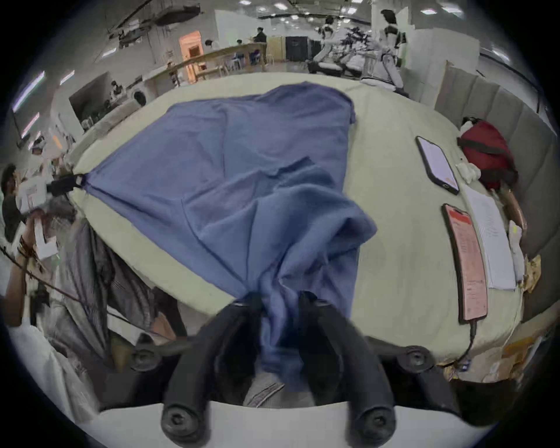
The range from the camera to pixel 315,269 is 117 mm.
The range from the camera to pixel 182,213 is 144 mm.
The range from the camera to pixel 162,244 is 149 mm.
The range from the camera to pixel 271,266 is 116 mm.
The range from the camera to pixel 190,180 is 171 mm.
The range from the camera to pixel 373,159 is 211 mm.
